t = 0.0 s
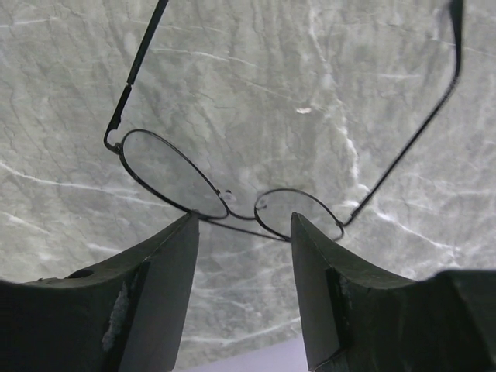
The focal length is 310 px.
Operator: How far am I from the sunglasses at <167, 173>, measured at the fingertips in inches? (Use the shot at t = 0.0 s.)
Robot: 2.3 inches
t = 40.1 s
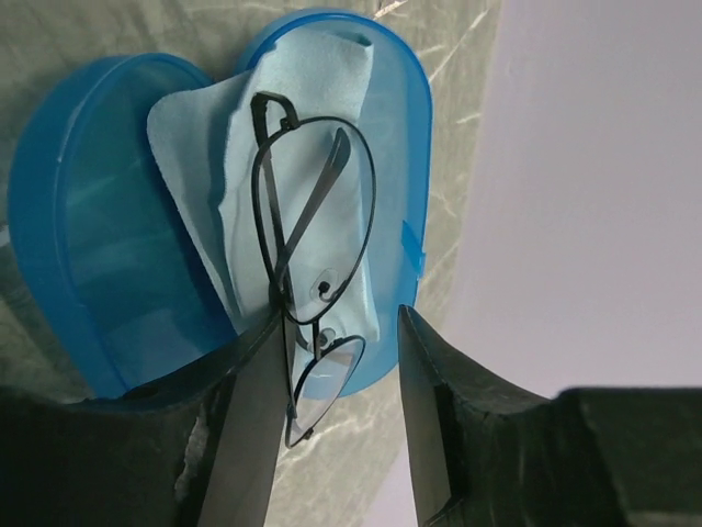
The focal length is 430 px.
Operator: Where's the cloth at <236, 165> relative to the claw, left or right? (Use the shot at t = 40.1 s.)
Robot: Left
